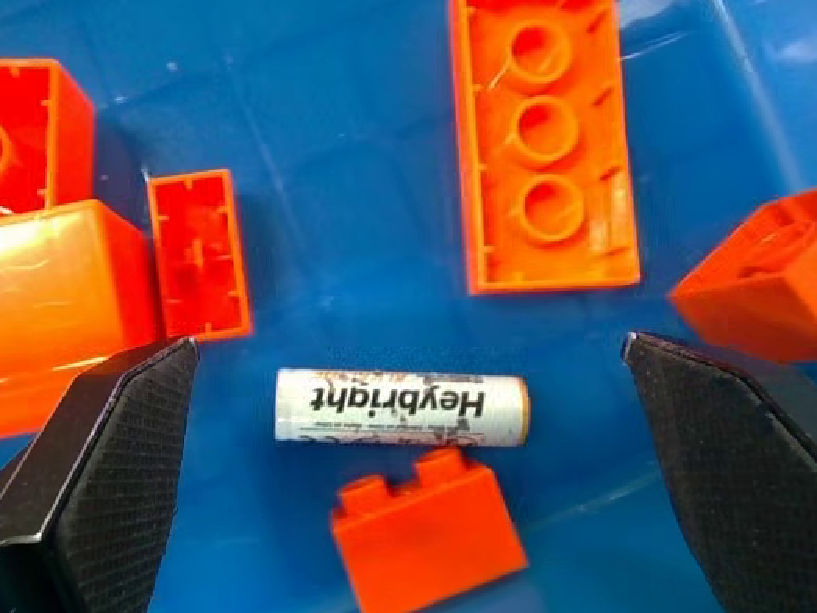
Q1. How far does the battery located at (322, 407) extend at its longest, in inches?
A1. 1.9 in.

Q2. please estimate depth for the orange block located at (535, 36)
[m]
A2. 0.121 m.

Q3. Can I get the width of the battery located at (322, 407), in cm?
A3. 1.3 cm.

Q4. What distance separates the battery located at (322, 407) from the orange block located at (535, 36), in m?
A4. 0.084 m.

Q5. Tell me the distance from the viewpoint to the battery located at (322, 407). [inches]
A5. 4.6 in.

